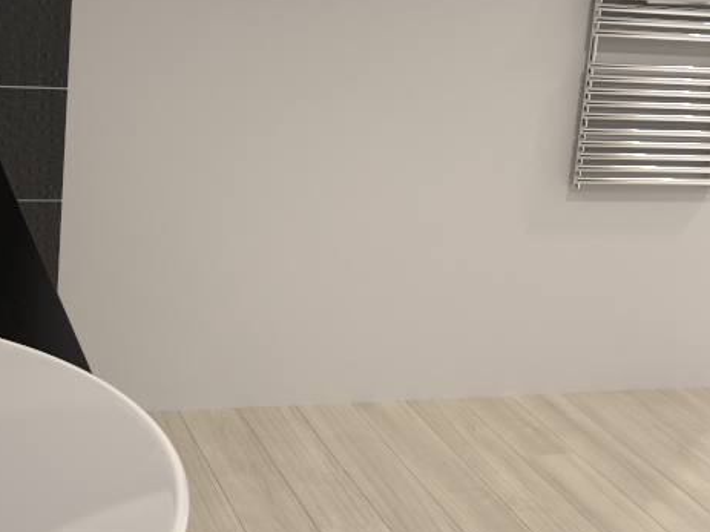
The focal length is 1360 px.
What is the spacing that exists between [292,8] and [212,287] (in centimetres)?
75

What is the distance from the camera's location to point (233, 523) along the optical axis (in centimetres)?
302

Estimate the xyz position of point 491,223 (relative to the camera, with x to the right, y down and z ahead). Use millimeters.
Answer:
(374, -120, 3753)

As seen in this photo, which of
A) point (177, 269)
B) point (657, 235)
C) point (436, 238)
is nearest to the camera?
point (177, 269)

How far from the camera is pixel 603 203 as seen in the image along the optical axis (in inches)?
152

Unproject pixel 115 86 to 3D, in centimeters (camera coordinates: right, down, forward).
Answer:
(-59, -44, 329)

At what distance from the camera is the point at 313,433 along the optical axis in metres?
3.54

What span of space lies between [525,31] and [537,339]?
0.89 metres

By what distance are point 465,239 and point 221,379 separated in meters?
0.76

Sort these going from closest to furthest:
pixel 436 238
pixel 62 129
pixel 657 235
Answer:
1. pixel 62 129
2. pixel 436 238
3. pixel 657 235

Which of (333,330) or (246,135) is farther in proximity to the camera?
(333,330)

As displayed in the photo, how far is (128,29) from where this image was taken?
326 centimetres

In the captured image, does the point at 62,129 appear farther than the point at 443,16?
No

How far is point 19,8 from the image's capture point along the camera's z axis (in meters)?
3.15

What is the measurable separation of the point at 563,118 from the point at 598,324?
627mm

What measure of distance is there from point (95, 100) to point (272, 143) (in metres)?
0.47

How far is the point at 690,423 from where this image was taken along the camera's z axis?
3.86 m

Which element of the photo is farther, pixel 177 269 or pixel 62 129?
pixel 177 269

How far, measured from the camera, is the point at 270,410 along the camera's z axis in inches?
144

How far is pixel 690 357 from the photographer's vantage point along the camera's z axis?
4.11 m

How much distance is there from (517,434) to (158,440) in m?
2.93

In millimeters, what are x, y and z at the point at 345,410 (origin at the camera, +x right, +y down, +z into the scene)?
(-26, 385, 3710)

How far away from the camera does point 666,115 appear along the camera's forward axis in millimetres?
3794
